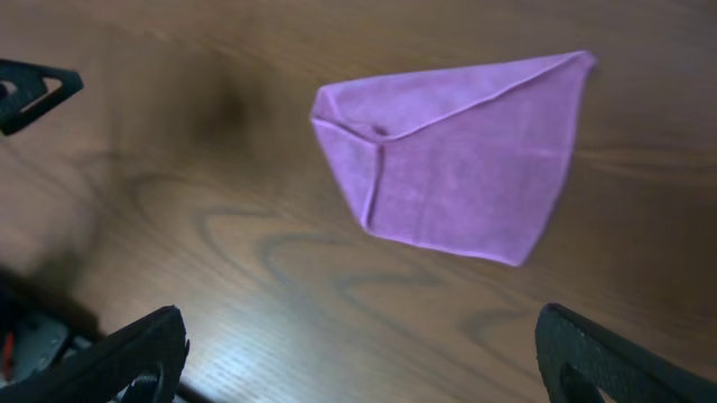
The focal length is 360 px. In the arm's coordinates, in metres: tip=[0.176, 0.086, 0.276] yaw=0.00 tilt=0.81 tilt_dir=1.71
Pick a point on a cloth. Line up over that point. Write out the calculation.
Cloth: pixel (446, 140)
Spot straight below the gripper: (397, 338)
Gap right in the picture ≈ 0.065 m
Gap up in the picture ≈ 0.216 m
Picture right, in the arm's axes = (cos(yaw), sin(yaw)) = (cos(0.00), sin(0.00)) = (1.000, 0.000)
Picture up, in the arm's axes = (-sin(yaw), cos(yaw)) = (0.000, 1.000)
Move = gap right · picture right + gap up · picture up = 0.065 · (1.000, 0.000) + 0.216 · (0.000, 1.000) = (0.065, 0.216) m
Target = tip + move = (0.176, 0.086) + (0.065, 0.216) = (0.241, 0.302) m
Distance to move = √(0.065² + 0.216²) = 0.226 m
Lined up before moving (within 0.02 m)? 0.226 ≥ 0.02, so no
